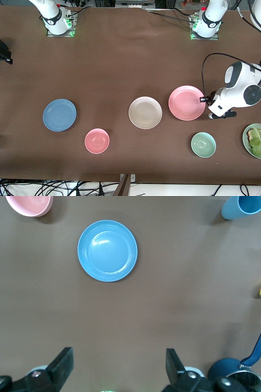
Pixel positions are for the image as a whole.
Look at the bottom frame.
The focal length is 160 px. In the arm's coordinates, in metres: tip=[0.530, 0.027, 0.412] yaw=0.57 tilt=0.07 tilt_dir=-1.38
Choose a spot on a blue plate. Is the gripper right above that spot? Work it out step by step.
Blue plate: pixel (107, 250)
Spot straight below the gripper: (130, 290)
Offset right in the image ≈ -0.075 m
Offset up in the image ≈ 0.141 m
Image right, in the arm's axes = (cos(yaw), sin(yaw)) = (cos(0.57), sin(0.57)) = (0.842, 0.540)
Image up, in the arm's axes = (-sin(yaw), cos(yaw)) = (-0.540, 0.842)
Move = offset right × image right + offset up × image up = -0.075 × (0.842, 0.540) + 0.141 × (-0.540, 0.842) = (-0.139, 0.078) m
Goal = tip + move = (0.530, 0.027) + (-0.139, 0.078) = (0.391, 0.105) m
Length of the move = √((-0.139)² + 0.078²) = 0.159 m
Lined up (within 0.02 m)? 0.159 ≥ 0.02, so no
